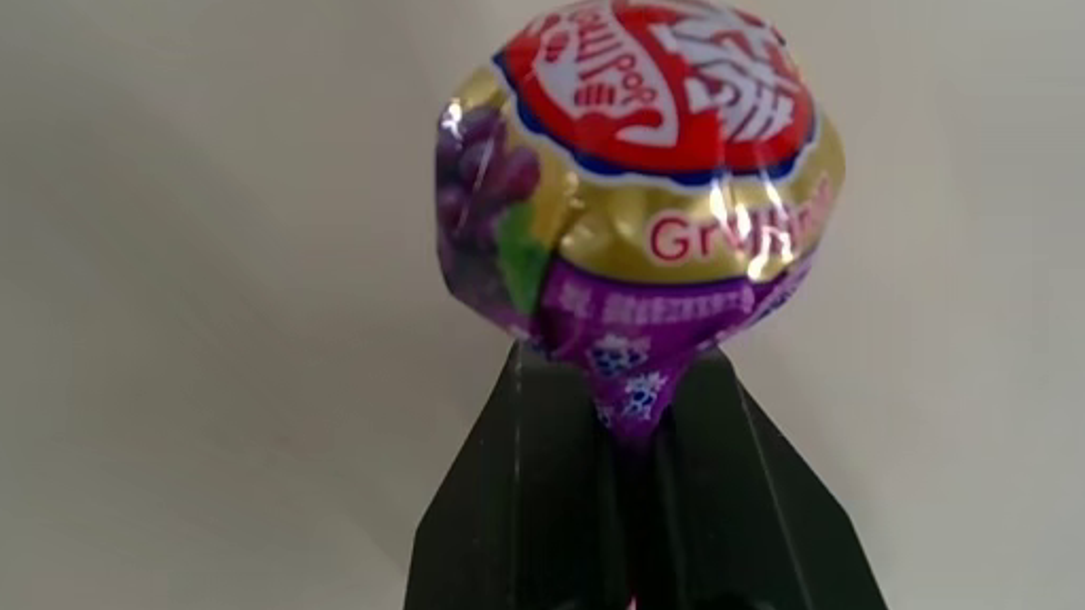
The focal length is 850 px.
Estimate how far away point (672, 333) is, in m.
0.062
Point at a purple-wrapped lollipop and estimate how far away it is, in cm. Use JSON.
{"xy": [628, 191], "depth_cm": 6.0}
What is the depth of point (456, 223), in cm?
6.6
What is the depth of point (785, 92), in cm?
6.5
